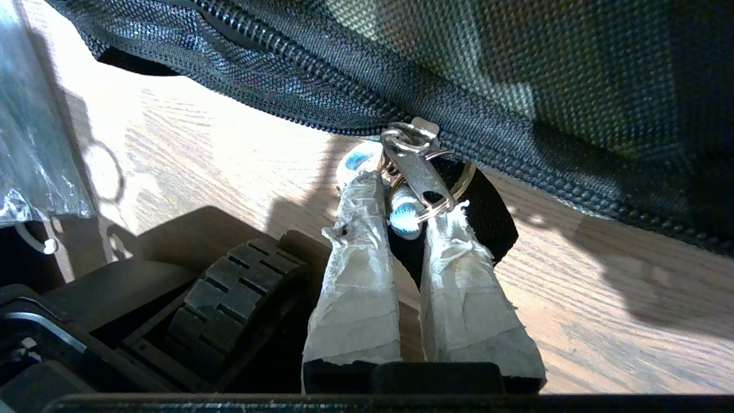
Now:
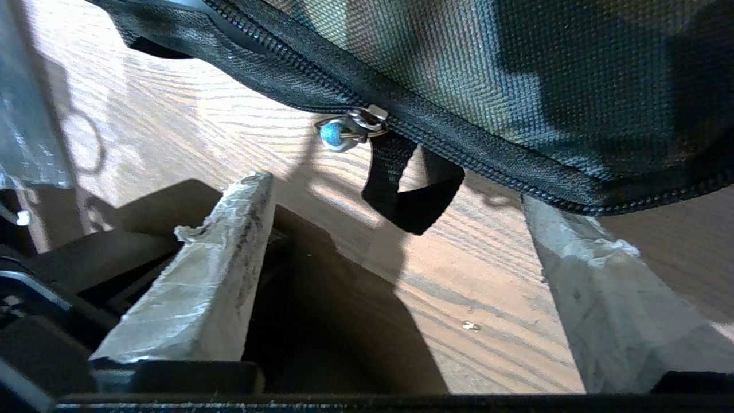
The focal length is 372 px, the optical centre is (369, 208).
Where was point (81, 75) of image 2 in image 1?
[100, 107]
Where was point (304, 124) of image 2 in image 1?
[320, 149]
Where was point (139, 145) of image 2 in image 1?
[156, 174]
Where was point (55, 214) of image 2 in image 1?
[79, 243]
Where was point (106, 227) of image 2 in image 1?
[128, 255]
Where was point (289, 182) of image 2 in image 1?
[306, 207]
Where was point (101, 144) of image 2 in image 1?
[120, 174]
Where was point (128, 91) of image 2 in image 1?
[144, 121]
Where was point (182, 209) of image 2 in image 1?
[198, 235]
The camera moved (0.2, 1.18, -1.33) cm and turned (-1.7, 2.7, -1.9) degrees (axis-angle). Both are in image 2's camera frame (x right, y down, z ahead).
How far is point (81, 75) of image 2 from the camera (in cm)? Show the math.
In image 1: (100, 107)
Lens distortion: small
With the camera's turn undone = (100, 107) rotated by (1.7, -2.7, 1.9) degrees = (74, 82)
Shift in x = 74 - 81 = -7 px, too small to triangulate
Depth by eye ~ 40.7 cm
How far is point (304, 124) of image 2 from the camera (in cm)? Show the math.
In image 1: (320, 149)
Lens distortion: small
With the camera's turn undone = (320, 149) rotated by (1.7, -2.7, 1.9) degrees = (304, 135)
Shift in y = 135 - 124 = 11 px
Pixels from centre = 135 - 208 = -73 px
Depth = (focal length * move down - pixels from centre * move ahead) / shift = (372 * 1.18 - (-73) * (-1.33)) / 11 = (438.96 - 97.09) / 11 = 341.87 / 11 = 31.1 cm
